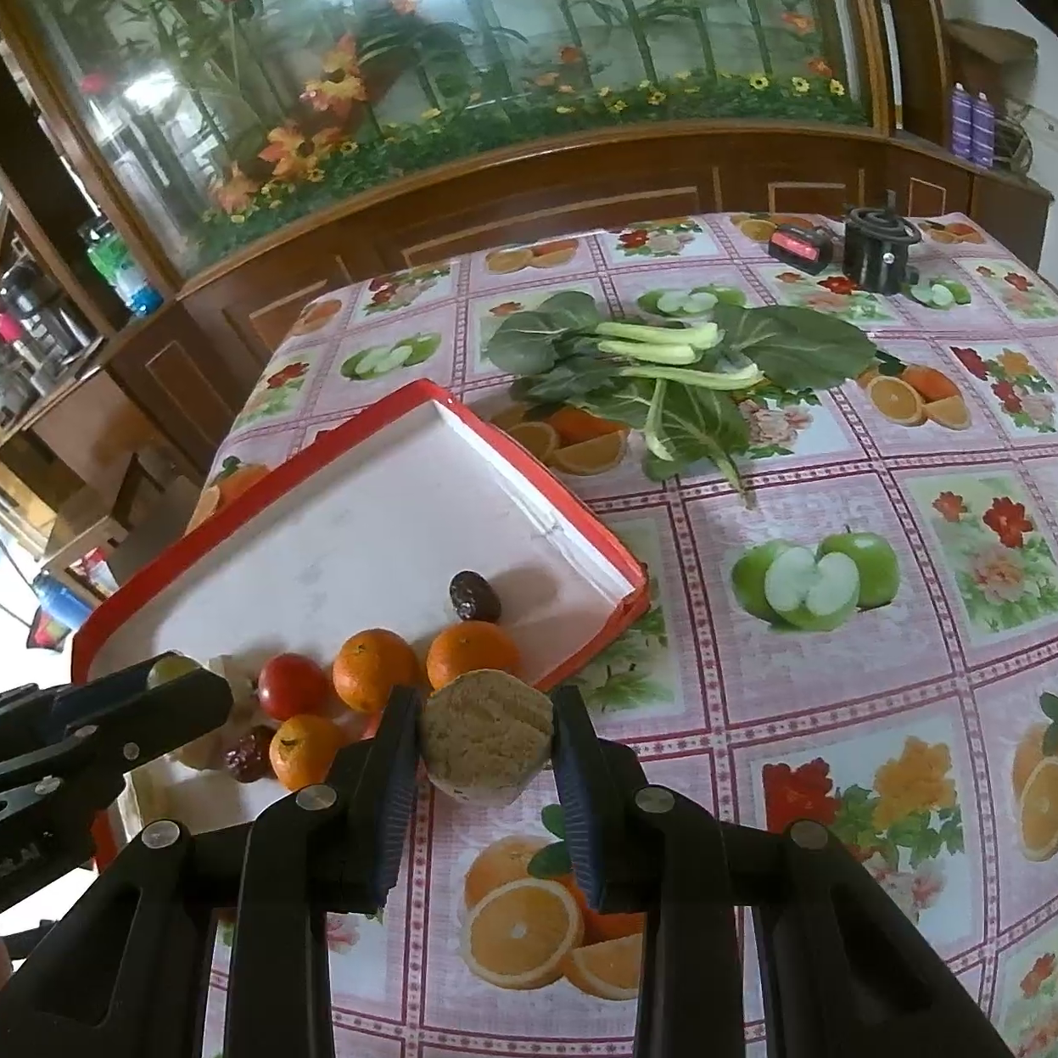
Were the tray at (353, 538) exchanged with an item placed at the very middle of the picture, in which direction, right or left, would the item be carried?
Answer:
Left
At a constant speed, which of the orange at (377, 660) or the tan crumbly chunk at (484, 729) would the camera reach sooner if heading straight for it?
Answer:
The tan crumbly chunk
